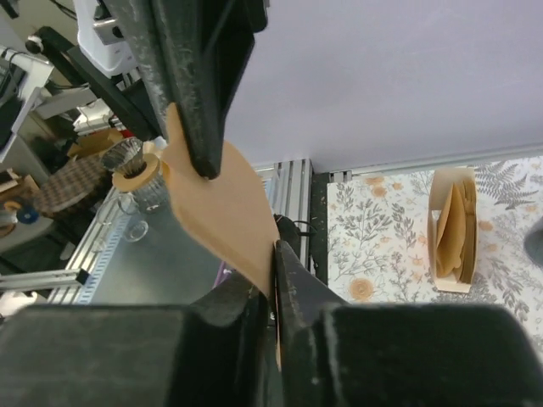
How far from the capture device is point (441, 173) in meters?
0.503

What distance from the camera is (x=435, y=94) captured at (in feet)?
2.113

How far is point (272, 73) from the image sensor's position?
647mm

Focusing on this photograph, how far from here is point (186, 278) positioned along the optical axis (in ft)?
2.194

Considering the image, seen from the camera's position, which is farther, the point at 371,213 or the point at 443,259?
the point at 371,213

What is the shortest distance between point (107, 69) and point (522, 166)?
703 millimetres

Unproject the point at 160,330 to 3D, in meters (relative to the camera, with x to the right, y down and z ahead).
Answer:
(-0.011, 0.012, 0.032)

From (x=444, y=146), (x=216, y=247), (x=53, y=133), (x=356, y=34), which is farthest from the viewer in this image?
(x=53, y=133)

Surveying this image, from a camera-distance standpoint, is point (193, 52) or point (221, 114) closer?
point (193, 52)

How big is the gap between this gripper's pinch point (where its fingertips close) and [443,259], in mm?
446

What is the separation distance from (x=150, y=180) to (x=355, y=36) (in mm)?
529

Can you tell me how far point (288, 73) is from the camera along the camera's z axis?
0.644 metres

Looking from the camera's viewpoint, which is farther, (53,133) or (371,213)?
(53,133)

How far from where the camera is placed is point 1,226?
5.738ft

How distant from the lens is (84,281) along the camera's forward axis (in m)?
0.741

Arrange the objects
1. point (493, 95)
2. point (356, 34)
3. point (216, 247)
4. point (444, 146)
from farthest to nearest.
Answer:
1. point (444, 146)
2. point (493, 95)
3. point (356, 34)
4. point (216, 247)

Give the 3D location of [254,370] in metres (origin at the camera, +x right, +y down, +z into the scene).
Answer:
(-0.005, 0.043, 0.086)

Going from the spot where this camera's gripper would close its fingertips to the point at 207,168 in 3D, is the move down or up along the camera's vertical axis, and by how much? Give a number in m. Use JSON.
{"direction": "up", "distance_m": 0.032}

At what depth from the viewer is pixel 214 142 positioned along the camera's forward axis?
0.349ft

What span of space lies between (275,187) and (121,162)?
0.373 m

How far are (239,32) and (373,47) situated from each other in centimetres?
52.8

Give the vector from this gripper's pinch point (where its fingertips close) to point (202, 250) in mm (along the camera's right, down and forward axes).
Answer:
(-152, 73, 558)

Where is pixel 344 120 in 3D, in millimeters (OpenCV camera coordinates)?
(150, -185, 712)

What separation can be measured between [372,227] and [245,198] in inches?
21.08

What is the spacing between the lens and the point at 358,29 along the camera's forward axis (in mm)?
569

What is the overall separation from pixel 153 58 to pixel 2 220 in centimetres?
222.0

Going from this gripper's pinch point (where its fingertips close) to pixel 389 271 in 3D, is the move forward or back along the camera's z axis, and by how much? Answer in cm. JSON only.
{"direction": "forward", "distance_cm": 40.9}
